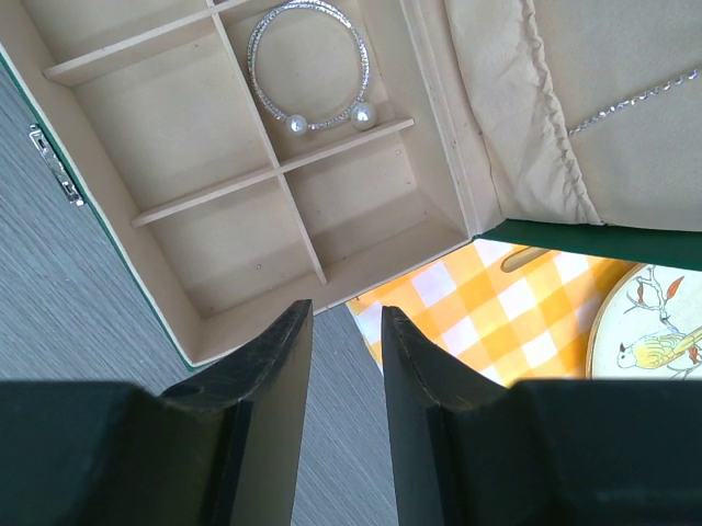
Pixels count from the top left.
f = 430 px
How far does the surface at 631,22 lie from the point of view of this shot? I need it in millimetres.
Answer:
141 millimetres
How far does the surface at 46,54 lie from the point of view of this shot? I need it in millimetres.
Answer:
205 millimetres
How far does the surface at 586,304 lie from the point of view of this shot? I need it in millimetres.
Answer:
341 millimetres
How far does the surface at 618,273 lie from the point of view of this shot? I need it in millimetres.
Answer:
341 millimetres
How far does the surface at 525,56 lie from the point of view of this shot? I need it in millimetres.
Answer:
174 millimetres
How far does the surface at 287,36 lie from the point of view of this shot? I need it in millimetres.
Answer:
236 millimetres
